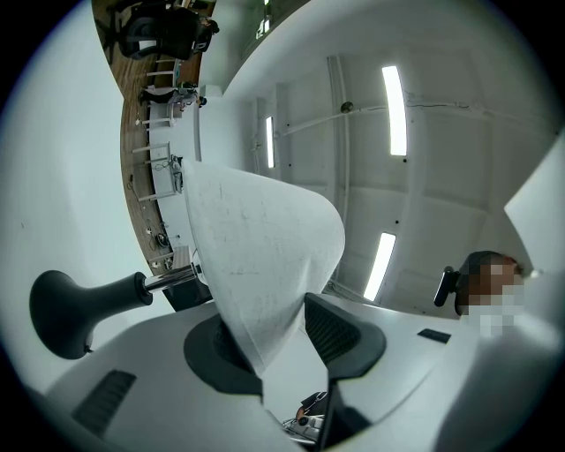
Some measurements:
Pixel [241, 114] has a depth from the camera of 328 centimetres.
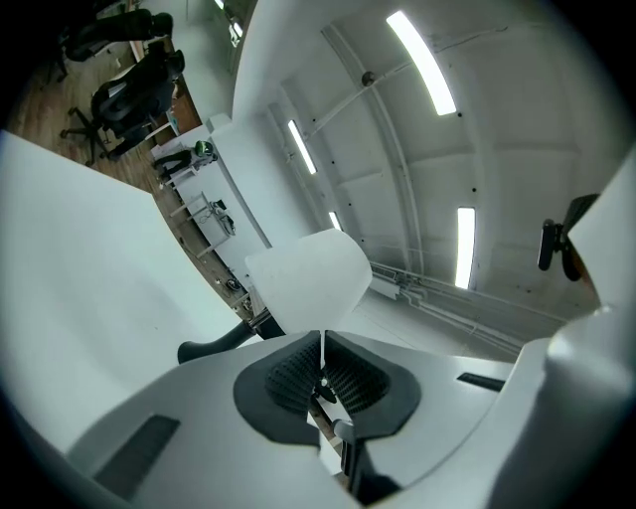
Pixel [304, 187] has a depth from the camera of 390 centimetres.
